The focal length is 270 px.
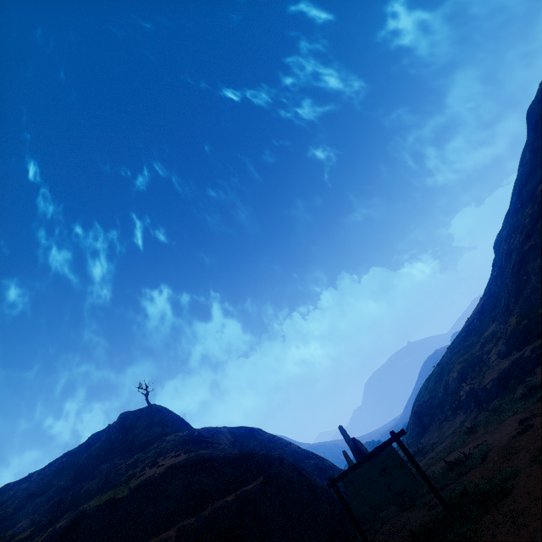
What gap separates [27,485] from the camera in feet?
93.8

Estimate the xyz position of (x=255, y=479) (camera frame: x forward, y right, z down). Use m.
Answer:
(13.94, -0.81, 10.74)

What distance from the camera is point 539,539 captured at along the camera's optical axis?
14.2ft

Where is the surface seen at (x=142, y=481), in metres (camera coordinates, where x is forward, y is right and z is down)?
(14.12, -6.69, 10.97)

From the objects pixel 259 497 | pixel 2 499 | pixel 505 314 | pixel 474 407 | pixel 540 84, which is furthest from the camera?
pixel 540 84

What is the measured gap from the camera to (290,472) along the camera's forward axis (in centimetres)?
1412

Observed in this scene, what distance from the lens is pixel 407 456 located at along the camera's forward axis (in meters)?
7.52

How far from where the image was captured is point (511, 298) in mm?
24750

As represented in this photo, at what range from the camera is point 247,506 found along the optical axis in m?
11.2

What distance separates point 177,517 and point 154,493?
73.6 inches

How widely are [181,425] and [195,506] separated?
25.1 metres

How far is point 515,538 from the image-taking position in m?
4.78

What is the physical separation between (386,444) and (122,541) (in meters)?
11.6

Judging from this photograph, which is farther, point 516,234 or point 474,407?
point 516,234

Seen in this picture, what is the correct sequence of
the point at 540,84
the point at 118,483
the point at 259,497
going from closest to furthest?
the point at 259,497, the point at 118,483, the point at 540,84

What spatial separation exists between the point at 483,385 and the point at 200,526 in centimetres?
2350

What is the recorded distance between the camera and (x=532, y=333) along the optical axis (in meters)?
19.6

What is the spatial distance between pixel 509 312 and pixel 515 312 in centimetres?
233

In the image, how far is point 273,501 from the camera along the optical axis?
11.9 meters

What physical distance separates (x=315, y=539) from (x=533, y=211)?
2953cm

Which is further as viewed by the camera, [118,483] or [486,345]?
[486,345]

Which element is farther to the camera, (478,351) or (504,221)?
(504,221)

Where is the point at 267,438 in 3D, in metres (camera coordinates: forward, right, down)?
(32.75, -0.46, 20.21)
